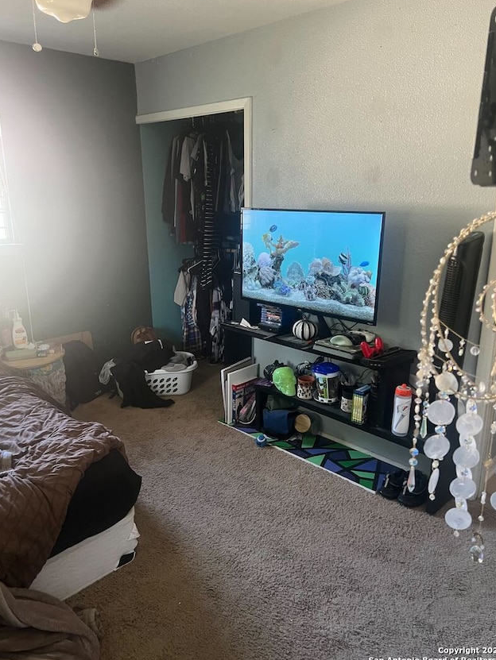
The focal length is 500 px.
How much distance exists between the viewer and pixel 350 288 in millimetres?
2619

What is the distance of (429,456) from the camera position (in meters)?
1.24

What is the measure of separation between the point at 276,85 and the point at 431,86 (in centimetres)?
97

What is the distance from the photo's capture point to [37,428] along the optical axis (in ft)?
7.24

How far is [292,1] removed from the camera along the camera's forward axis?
2.52 metres

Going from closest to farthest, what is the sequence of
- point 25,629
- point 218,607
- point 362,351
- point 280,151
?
1. point 25,629
2. point 218,607
3. point 362,351
4. point 280,151

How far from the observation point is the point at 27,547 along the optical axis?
5.52 ft

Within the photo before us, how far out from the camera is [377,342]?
2.54m

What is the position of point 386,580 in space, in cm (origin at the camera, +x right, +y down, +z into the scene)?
(55, 99, 198)

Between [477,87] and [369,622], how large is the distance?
7.26 ft

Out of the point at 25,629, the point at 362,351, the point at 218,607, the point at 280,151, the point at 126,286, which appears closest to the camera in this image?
the point at 25,629

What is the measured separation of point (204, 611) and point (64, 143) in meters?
3.18

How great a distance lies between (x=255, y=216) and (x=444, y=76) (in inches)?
48.1

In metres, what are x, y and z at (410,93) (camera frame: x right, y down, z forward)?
(0.78, -1.13, 2.38)

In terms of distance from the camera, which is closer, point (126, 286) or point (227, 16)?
point (227, 16)

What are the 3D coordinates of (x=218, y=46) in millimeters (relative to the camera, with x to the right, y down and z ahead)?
(-191, -1815, 3185)

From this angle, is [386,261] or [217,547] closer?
[217,547]

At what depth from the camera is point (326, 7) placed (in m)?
2.60

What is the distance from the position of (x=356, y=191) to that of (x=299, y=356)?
107 centimetres

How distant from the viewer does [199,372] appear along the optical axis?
4.20 metres

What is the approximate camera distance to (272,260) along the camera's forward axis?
297 cm

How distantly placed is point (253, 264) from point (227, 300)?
1284 mm

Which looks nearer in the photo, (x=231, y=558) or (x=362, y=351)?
(x=231, y=558)
